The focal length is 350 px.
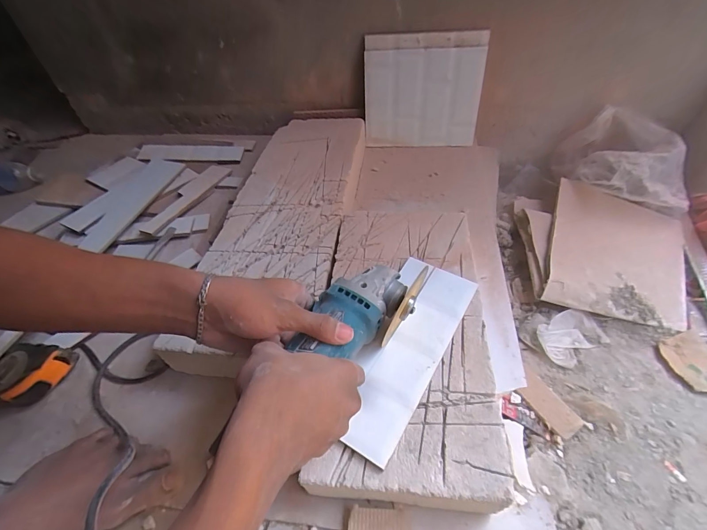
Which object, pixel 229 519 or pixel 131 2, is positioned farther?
pixel 131 2

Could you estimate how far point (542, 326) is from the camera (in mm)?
633

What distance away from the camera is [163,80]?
0.84 meters

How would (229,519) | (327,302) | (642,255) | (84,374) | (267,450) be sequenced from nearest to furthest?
(229,519) → (267,450) → (327,302) → (84,374) → (642,255)

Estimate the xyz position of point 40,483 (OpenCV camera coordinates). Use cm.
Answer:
(-32.8, 22.9, 36.6)

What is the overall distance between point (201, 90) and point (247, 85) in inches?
4.83

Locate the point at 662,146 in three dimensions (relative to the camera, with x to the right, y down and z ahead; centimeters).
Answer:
(65.9, -25.3, 74.5)

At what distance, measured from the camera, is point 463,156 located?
78.1 centimetres

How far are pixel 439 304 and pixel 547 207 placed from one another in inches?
18.81

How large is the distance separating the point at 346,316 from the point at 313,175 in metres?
0.38

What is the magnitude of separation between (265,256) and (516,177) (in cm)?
68.6

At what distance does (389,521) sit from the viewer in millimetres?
348

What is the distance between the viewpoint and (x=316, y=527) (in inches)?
14.23

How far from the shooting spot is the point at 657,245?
2.375 feet

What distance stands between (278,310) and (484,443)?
0.775 ft

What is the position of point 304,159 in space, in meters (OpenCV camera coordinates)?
(-0.097, -0.211, 0.693)

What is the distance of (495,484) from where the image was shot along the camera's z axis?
314 mm

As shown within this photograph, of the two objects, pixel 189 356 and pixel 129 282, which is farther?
pixel 189 356

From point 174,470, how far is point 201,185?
0.55m

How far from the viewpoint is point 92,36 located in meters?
0.81

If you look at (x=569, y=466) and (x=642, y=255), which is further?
(x=642, y=255)

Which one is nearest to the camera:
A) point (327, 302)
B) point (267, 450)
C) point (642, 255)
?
point (267, 450)

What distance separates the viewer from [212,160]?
0.82 m
